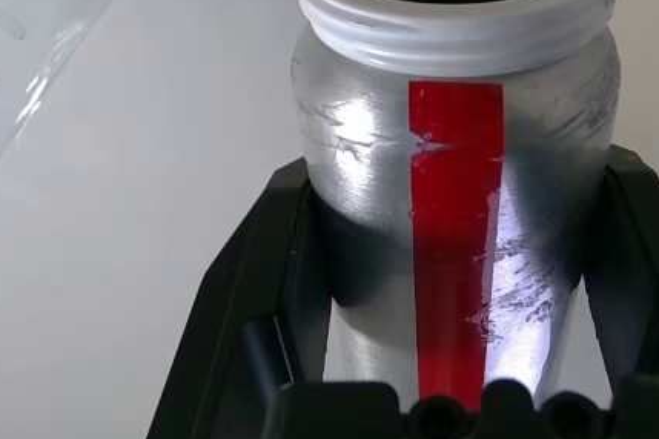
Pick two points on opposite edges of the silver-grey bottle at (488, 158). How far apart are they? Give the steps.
Real span ≈ 4.6 cm
Edges: (306, 158), (604, 158)
Apparent span = 604 − 306 = 298 px
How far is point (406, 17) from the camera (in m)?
0.073
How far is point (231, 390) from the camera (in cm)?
7.1
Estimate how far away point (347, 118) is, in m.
0.082
